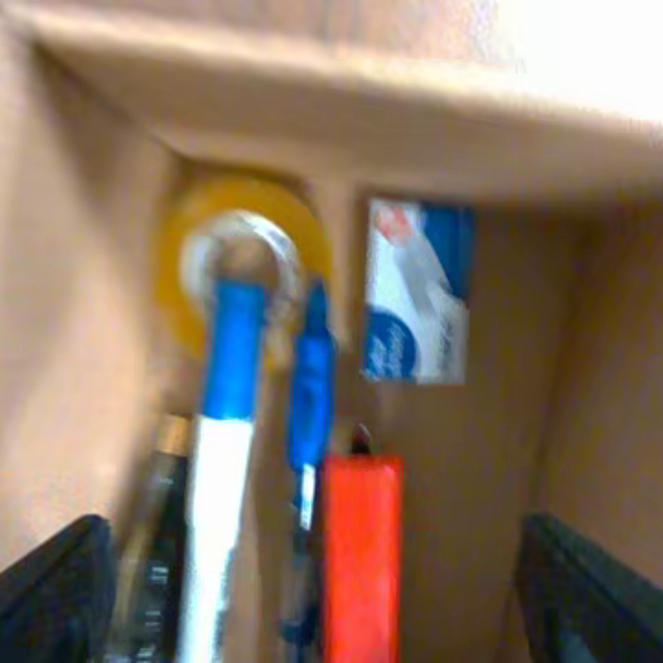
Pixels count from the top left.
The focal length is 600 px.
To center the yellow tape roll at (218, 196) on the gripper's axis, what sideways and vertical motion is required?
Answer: 3.0 cm left, then 3.1 cm up
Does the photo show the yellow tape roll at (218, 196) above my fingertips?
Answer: yes
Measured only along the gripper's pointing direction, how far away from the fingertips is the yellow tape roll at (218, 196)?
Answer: roughly 10.4 cm
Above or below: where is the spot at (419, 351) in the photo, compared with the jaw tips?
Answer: above
